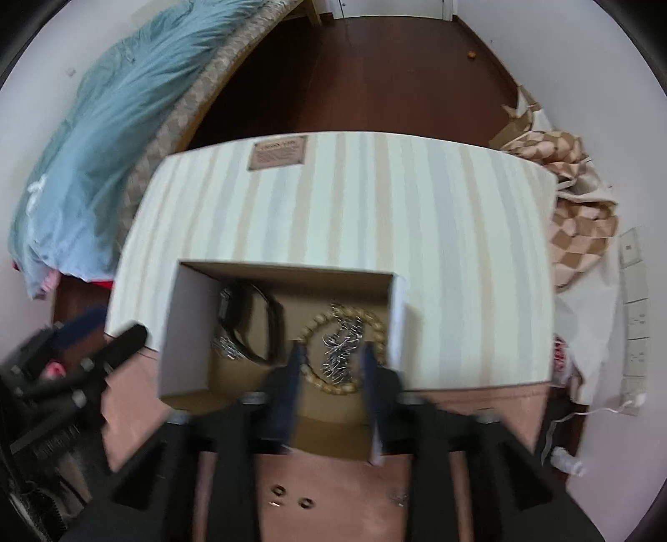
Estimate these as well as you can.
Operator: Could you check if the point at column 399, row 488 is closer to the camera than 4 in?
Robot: No
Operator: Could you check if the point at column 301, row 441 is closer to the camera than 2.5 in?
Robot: No
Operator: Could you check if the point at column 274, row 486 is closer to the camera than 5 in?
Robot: No
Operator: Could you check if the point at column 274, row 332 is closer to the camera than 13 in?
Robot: Yes
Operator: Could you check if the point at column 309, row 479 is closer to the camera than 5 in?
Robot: No
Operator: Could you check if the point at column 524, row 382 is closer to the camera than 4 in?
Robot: No
